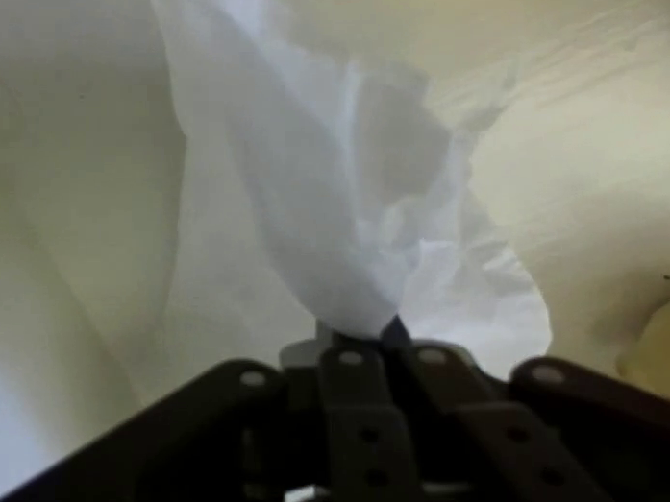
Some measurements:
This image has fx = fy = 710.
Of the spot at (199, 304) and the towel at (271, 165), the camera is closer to the towel at (271, 165).
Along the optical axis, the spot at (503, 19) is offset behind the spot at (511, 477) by 147 millimetres.
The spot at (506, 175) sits 262 millimetres from the camera.
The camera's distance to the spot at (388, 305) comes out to 145 millimetres.
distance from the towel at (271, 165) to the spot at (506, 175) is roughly 139 millimetres
